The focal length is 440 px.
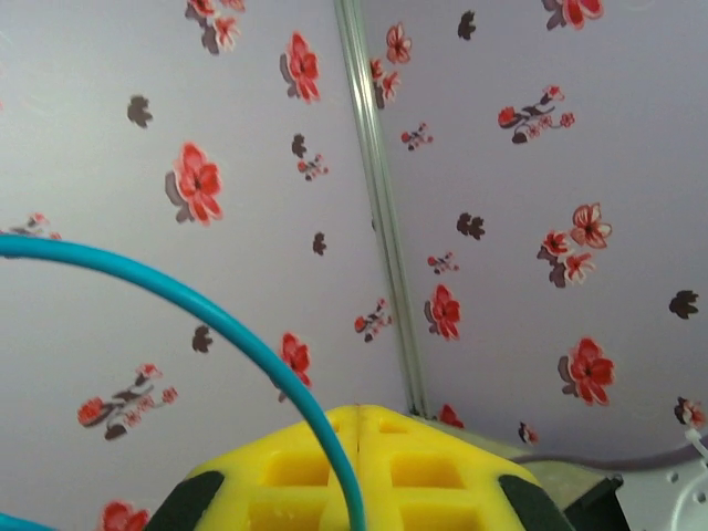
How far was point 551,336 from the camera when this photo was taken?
73.9cm

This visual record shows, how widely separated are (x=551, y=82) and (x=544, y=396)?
0.527 meters

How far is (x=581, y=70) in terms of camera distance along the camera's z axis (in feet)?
1.998

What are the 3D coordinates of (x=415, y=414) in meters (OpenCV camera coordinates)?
(0.137, 0.334, 0.971)

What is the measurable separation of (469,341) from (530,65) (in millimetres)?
496

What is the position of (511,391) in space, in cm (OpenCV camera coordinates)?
(29.8, 23.8, 81.9)

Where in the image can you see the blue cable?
(222, 320)

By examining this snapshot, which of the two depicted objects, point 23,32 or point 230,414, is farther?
point 230,414

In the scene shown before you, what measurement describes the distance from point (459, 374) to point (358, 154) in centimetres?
49.2

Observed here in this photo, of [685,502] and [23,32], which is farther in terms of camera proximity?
[23,32]

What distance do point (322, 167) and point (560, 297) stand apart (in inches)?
18.49

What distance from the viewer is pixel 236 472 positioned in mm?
64

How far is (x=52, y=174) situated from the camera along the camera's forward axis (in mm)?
514

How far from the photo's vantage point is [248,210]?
2.292 ft

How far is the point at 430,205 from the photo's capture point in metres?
0.831

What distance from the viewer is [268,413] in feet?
2.367

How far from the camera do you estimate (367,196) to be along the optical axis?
0.884 m

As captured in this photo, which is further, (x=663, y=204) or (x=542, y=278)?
(x=542, y=278)
